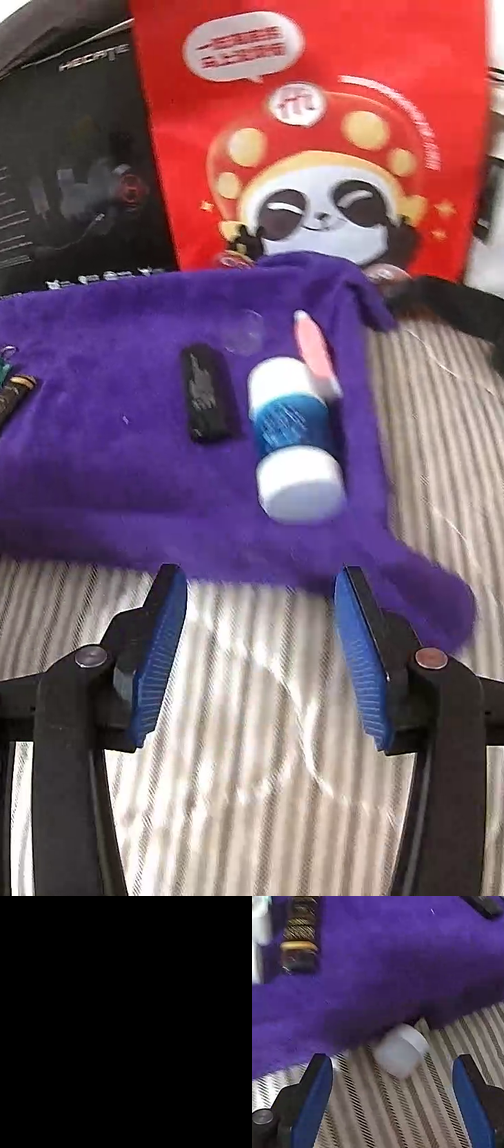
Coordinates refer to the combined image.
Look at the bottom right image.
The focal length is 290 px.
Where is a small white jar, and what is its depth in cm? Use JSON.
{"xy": [402, 1049], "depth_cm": 14.3}
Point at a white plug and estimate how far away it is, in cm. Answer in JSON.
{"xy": [252, 923], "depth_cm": 16.4}
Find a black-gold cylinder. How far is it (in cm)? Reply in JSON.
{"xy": [301, 928], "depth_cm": 18.4}
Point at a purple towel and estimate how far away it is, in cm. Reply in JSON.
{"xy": [378, 961], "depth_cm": 19.3}
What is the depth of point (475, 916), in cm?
23.8
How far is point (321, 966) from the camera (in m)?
0.183
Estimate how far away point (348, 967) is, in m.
0.186
